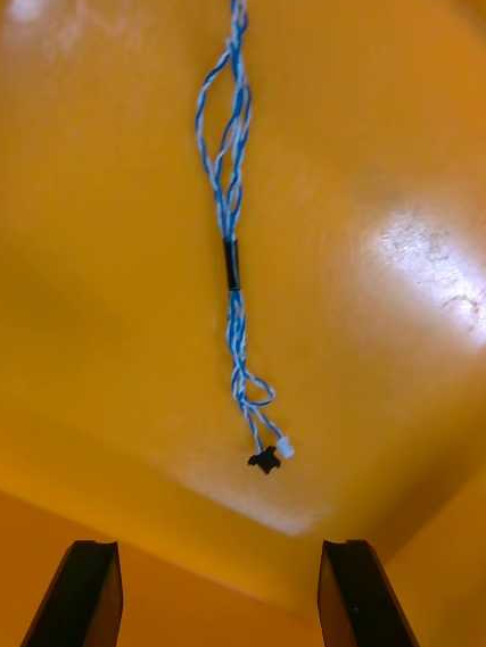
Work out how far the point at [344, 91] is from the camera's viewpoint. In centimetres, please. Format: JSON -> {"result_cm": 16.7}
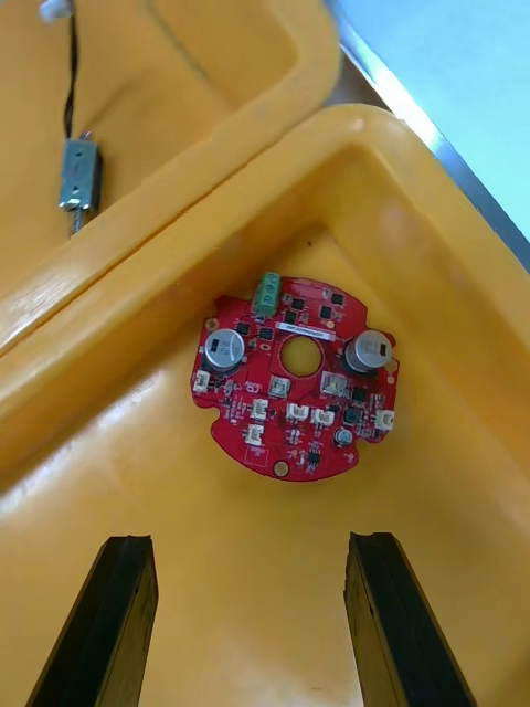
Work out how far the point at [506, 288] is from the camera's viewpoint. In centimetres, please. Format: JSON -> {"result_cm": 14.7}
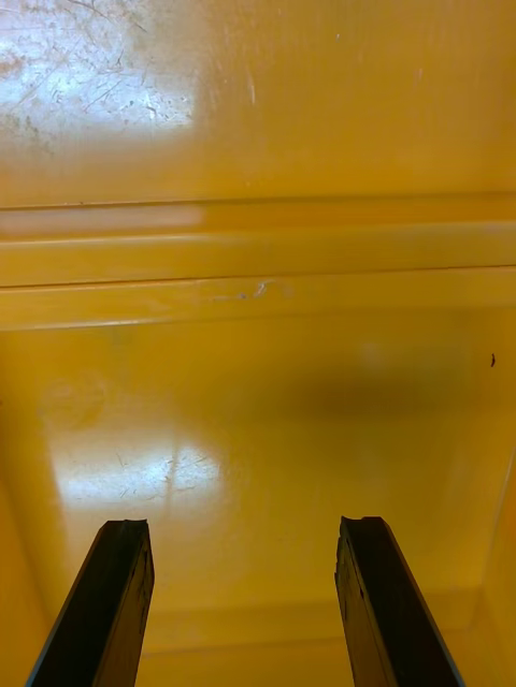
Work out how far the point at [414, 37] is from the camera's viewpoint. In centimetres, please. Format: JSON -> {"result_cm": 17.3}
